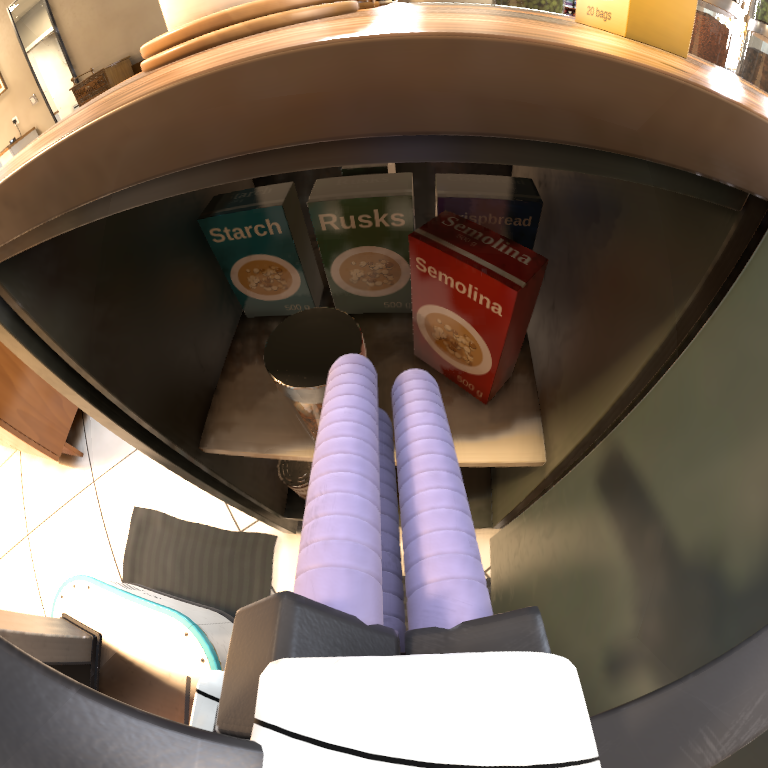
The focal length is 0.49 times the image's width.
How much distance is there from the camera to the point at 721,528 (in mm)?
106

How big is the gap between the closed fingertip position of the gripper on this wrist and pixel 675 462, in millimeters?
156

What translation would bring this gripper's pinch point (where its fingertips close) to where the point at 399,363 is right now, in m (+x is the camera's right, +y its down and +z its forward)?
(0.021, -0.026, 0.314)

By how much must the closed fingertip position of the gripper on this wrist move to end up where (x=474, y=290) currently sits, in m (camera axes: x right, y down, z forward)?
(0.077, -0.079, 0.156)

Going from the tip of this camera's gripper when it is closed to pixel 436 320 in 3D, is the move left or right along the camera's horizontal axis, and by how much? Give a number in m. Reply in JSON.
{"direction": "right", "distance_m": 0.055}

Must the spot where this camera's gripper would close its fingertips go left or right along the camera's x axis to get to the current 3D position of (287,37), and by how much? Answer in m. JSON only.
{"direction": "left", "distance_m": 0.032}

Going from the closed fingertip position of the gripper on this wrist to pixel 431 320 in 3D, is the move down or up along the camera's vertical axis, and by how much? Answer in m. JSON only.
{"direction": "up", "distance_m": 0.066}

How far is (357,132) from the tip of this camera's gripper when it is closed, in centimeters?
8.9

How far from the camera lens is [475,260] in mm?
283

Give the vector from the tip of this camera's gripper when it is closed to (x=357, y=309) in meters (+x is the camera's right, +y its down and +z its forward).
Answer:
(-0.034, -0.102, 0.355)

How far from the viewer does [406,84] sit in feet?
0.237

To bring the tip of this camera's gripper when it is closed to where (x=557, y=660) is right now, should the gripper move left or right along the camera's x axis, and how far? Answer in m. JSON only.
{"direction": "right", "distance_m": 0.026}

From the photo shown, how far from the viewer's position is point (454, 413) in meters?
0.414

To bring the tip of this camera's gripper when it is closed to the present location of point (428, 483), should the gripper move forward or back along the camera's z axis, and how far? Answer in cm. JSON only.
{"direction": "back", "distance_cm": 5.6}

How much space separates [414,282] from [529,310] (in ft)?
0.369

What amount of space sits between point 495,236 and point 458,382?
0.180 m

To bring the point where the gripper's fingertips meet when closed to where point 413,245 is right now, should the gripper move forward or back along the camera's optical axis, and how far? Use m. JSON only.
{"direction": "forward", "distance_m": 0.171}

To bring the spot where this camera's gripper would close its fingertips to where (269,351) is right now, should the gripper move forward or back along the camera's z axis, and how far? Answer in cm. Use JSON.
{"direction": "forward", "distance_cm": 15.0}

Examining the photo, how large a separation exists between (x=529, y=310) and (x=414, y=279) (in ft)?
0.369

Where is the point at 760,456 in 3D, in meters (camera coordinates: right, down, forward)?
(0.143, 0.028, 0.089)
